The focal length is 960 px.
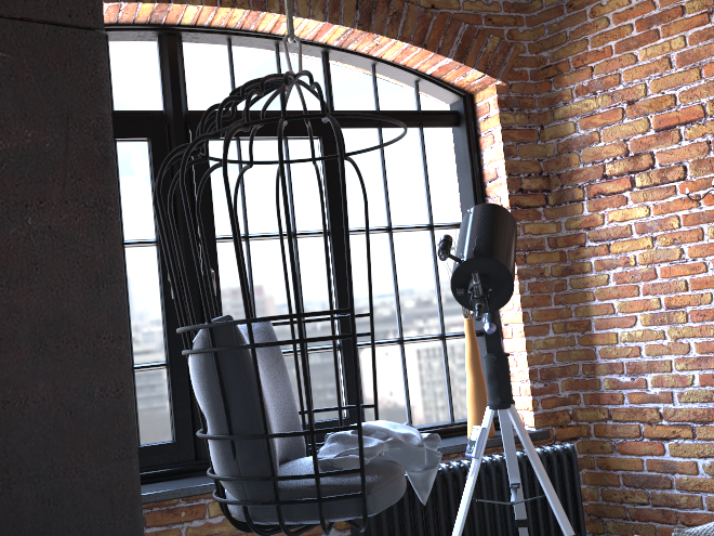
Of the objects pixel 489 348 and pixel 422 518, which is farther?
pixel 422 518

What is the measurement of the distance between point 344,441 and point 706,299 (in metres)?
2.06

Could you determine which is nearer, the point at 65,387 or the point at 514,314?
the point at 65,387

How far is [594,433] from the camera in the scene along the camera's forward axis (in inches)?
172

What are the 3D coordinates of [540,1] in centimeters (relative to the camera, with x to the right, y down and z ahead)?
(87, -126, 451)

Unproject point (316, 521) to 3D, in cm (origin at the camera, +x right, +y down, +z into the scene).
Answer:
(-9, 59, 225)

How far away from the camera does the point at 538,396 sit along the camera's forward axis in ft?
14.3

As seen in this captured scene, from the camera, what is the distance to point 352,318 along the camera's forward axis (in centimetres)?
219

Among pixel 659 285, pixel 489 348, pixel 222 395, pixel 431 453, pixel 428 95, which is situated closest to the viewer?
pixel 222 395

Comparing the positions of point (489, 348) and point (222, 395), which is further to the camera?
point (489, 348)

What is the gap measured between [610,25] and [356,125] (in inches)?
48.0

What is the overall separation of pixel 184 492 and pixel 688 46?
2.70 metres

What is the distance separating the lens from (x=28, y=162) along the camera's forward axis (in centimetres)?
86

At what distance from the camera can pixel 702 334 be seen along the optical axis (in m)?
3.93

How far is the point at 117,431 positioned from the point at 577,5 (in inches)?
154

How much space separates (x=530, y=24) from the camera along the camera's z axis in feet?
14.9

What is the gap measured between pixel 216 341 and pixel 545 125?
267 centimetres

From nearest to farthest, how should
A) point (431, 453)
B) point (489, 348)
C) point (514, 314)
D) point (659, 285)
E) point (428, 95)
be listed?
point (431, 453) → point (489, 348) → point (659, 285) → point (514, 314) → point (428, 95)

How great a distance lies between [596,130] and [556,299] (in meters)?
0.79

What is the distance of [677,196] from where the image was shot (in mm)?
4000

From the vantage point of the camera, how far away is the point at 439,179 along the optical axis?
42.3 m

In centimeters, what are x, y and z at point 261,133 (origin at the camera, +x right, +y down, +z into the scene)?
(-42, -59, 424)

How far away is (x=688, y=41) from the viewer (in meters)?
3.94
